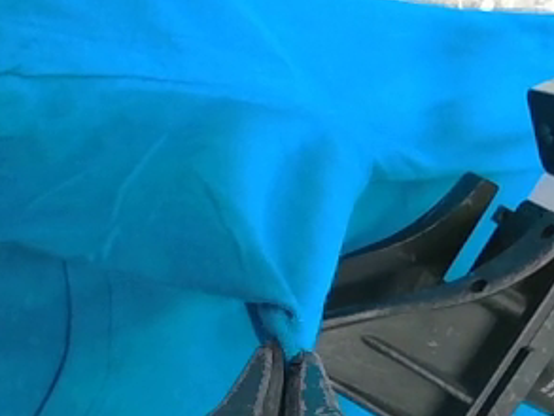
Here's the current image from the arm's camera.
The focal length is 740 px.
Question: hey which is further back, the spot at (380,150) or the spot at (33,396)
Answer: spot at (380,150)

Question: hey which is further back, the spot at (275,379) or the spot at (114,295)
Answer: spot at (114,295)

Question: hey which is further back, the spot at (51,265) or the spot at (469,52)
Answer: spot at (469,52)

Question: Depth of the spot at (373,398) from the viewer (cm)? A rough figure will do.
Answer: 27

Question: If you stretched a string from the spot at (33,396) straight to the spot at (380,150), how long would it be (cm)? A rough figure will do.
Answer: 21

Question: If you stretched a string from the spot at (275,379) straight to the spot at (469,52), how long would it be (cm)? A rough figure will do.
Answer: 35

